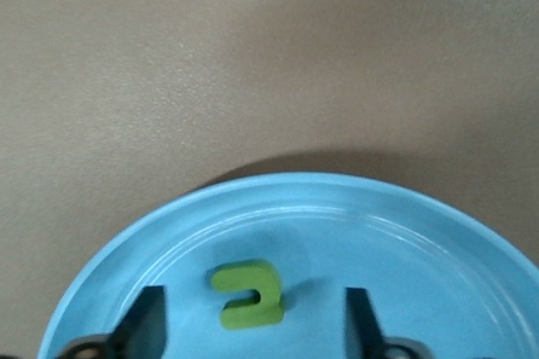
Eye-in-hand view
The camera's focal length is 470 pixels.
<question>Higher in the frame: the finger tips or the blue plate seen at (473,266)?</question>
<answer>the blue plate seen at (473,266)</answer>
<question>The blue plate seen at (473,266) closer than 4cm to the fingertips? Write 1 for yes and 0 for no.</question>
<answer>0</answer>
